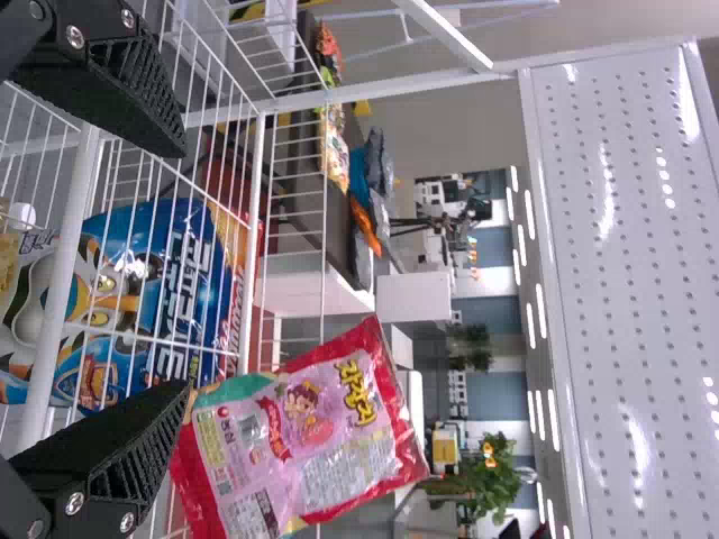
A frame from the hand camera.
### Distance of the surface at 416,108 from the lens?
It's 77.5 inches away.

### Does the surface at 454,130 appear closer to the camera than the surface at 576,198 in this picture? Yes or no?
no

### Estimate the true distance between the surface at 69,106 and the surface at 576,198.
I get 18.6 inches.

